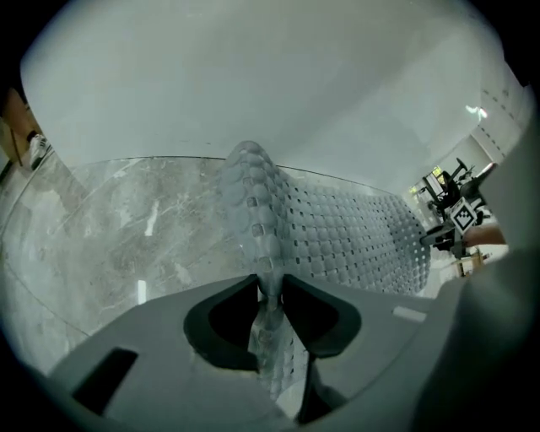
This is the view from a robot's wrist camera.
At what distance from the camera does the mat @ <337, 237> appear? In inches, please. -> 8.5
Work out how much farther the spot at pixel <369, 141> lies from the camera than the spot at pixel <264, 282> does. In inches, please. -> 5.5
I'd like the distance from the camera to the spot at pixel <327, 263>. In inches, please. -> 7.1
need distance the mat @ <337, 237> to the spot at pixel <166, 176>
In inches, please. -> 13.3
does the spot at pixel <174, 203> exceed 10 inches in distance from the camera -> no
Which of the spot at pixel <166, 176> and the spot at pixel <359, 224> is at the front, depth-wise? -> spot at pixel <166, 176>
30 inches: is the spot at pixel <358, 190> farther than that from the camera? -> no
